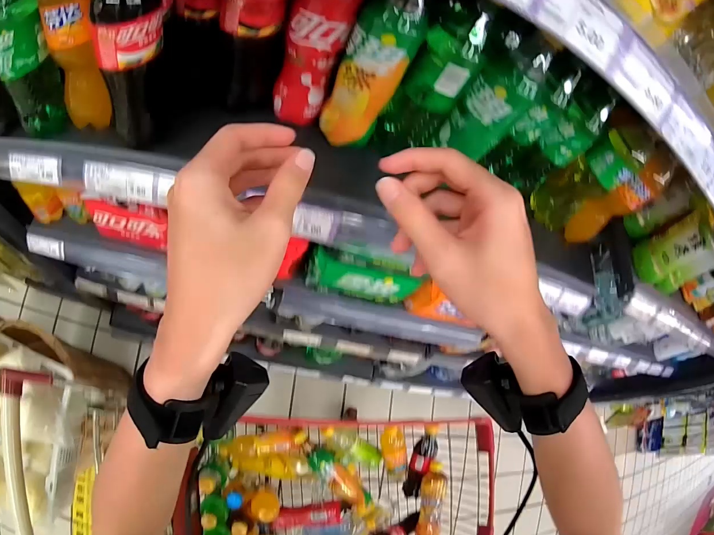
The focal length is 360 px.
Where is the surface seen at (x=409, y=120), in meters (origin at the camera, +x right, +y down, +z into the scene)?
(0.057, -0.155, 0.350)

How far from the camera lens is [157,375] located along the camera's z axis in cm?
17.3

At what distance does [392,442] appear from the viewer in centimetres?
74.0

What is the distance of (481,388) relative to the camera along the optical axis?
0.802 feet

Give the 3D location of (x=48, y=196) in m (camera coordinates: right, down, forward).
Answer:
(-0.536, -0.138, 0.440)

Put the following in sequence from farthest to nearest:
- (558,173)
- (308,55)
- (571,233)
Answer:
(571,233), (558,173), (308,55)

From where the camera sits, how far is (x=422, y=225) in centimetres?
20.1

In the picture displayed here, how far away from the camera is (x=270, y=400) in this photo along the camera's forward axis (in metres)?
1.221

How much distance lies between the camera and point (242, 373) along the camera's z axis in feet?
0.740

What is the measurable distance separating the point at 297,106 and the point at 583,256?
1.557 ft

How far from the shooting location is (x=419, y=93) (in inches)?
12.48

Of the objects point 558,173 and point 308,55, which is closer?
point 308,55

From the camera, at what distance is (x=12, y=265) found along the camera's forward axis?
506 millimetres

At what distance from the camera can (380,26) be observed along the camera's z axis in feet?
0.836

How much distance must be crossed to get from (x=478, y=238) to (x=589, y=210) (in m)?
0.376

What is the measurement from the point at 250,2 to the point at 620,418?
1.861 metres

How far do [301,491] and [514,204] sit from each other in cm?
85.7

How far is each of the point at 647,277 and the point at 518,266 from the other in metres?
0.416

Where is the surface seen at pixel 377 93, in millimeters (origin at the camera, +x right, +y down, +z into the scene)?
(22, -171, 318)

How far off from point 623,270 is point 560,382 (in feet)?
1.222

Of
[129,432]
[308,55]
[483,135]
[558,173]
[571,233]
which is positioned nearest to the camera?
[129,432]

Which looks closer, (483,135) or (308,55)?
(308,55)
